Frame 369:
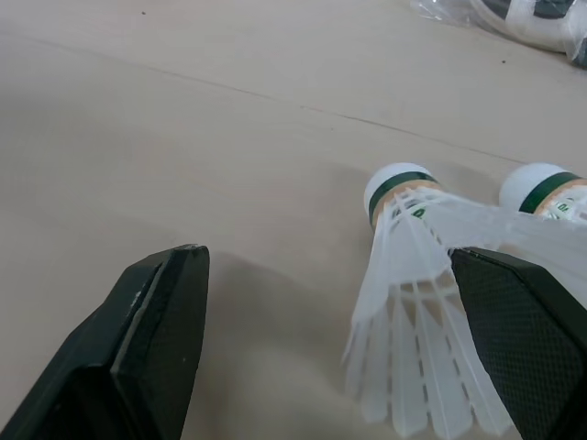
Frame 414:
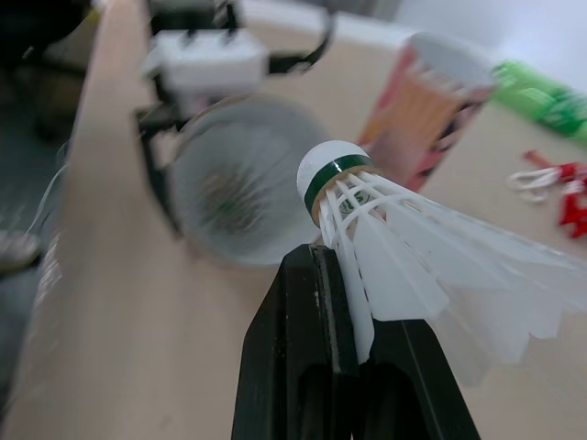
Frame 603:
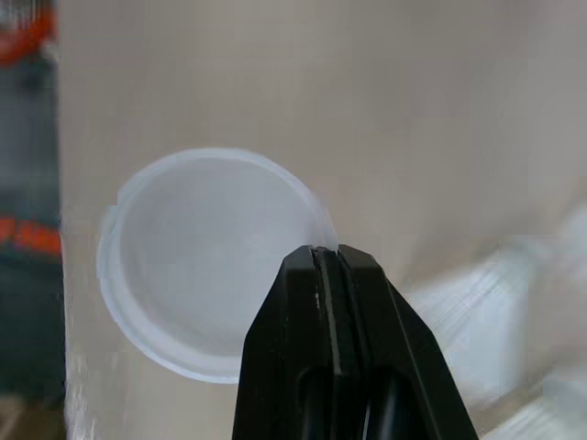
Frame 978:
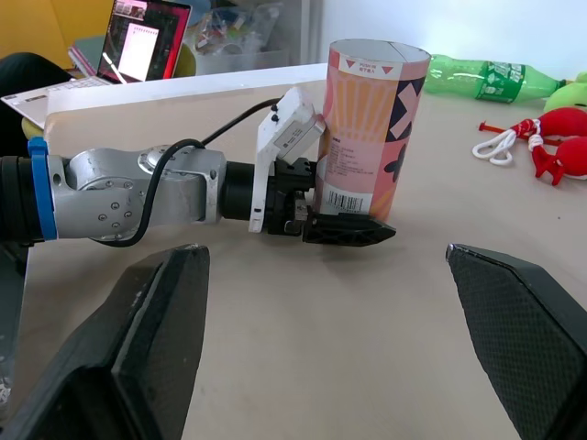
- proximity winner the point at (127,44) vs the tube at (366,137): the tube at (366,137)
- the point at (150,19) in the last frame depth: 0.971 m
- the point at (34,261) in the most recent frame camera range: 0.284 m
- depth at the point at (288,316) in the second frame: 0.061 m
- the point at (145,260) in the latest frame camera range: 0.080 m
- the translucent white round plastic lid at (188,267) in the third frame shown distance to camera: 0.111 m
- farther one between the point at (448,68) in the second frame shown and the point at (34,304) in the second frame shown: the point at (448,68) in the second frame shown
